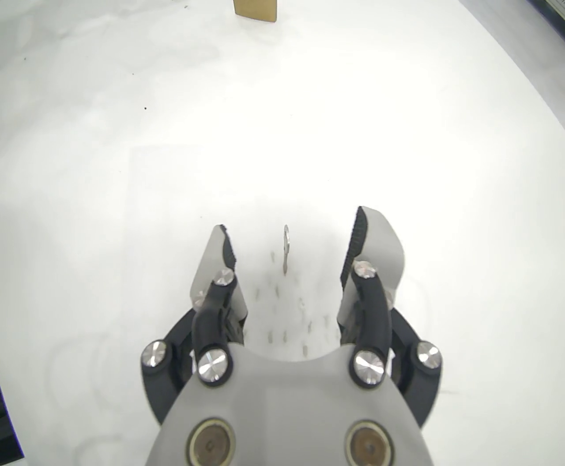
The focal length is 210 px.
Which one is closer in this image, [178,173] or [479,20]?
[178,173]

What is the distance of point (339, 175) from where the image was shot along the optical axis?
0.174 meters

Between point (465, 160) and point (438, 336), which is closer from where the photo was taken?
point (438, 336)

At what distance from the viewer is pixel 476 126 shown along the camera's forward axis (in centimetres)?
19.6

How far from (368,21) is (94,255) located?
36.2 cm

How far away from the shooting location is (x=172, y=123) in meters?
0.181

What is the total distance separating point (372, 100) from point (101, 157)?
0.827 ft

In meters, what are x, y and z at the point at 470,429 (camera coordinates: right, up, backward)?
(0.133, -0.150, -0.131)

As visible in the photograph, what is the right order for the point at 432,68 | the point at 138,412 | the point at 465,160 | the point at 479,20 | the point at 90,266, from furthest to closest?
the point at 479,20, the point at 432,68, the point at 465,160, the point at 90,266, the point at 138,412

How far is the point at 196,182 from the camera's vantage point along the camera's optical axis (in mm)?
168

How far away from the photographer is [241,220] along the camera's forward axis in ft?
0.527

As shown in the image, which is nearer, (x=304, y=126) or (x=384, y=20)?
(x=304, y=126)

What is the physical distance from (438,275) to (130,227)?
0.241 m

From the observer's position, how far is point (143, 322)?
0.140m

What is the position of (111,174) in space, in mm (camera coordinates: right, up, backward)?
(-147, 41, -168)

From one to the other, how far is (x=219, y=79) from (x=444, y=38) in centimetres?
26.7

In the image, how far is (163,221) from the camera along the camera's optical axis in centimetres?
15.9

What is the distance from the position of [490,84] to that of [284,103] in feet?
0.771

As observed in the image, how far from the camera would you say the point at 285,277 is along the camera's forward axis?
0.151 meters

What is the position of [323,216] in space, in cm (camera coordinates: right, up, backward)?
(3.0, 0.5, -16.4)

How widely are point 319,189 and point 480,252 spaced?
0.140m

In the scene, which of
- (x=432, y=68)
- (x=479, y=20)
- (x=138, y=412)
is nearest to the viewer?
(x=138, y=412)

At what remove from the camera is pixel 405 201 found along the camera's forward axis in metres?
0.171
